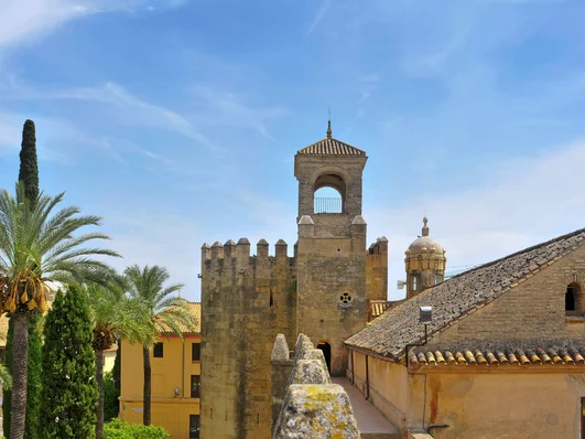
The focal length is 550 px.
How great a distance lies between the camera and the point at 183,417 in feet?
106

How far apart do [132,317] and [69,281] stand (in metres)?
5.04

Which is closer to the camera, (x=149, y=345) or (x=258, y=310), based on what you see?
(x=258, y=310)

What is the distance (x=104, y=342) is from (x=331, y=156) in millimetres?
10829

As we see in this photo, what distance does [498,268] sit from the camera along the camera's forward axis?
1254 centimetres

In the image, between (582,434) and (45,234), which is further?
(45,234)

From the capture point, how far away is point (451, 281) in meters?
17.2

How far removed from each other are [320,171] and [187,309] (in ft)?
34.5

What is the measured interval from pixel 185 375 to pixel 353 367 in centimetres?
1878

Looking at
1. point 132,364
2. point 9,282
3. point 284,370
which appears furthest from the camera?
point 132,364

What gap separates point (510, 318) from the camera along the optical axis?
942 centimetres

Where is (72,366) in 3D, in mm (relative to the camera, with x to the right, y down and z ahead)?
(-6468, 4318, 16039)

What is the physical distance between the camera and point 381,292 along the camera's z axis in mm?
21211

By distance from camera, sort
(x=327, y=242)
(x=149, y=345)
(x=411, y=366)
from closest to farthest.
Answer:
(x=411, y=366) < (x=327, y=242) < (x=149, y=345)

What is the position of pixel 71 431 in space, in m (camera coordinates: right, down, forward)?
(-6.54, 6.26, 16.13)

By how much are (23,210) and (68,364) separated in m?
4.67

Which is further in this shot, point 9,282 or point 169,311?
point 169,311

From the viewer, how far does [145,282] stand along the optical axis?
2555 centimetres

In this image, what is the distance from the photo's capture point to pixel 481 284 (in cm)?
1168

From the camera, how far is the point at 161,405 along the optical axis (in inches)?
1281

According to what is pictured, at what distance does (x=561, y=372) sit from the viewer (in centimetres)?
917

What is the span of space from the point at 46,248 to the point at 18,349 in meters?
2.77

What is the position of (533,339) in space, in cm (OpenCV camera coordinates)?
(412, 204, 941)
